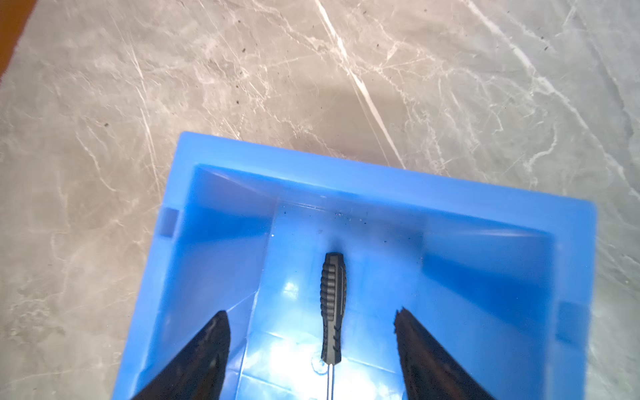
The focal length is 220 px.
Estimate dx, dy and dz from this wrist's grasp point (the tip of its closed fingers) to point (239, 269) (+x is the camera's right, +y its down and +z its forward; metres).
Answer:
(-0.049, -0.002, 0.058)

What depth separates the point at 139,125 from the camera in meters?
0.233

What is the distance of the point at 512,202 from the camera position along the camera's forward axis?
7.4cm

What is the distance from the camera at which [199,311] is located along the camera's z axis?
11.2 centimetres

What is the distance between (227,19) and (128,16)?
4.84 inches

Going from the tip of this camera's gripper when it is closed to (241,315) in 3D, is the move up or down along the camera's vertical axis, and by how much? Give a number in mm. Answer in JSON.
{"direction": "down", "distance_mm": 37}

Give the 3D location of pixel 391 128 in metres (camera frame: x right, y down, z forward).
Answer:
(0.068, -0.054, 0.197)

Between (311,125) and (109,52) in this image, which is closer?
(311,125)

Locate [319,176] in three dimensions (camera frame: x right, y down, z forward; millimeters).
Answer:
(2, -6, 84)

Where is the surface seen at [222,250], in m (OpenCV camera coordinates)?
(-0.049, 0.029, 0.122)

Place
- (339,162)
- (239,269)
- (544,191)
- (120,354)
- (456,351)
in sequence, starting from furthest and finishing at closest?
(120,354)
(544,191)
(239,269)
(456,351)
(339,162)

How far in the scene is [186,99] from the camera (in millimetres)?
229

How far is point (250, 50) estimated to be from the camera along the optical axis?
0.226m

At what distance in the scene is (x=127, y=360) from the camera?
86 millimetres

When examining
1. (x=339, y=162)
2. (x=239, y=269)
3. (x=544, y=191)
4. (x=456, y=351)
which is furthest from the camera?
(x=544, y=191)

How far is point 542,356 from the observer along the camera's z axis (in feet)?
0.226

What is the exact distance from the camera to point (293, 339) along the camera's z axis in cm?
18.3

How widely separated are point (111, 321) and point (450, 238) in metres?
0.295

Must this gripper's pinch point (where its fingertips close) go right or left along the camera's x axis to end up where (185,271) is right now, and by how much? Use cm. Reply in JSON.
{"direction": "left", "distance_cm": 5.4}

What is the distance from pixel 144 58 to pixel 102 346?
0.272 meters

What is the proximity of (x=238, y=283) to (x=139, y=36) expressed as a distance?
278 millimetres

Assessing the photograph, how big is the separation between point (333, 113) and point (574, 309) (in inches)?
7.15

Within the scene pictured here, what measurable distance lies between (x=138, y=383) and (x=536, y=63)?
32.1cm

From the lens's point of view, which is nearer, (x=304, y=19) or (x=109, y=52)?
(x=304, y=19)

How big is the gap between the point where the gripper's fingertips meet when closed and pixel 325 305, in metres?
0.076

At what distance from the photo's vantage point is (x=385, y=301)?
0.177 m
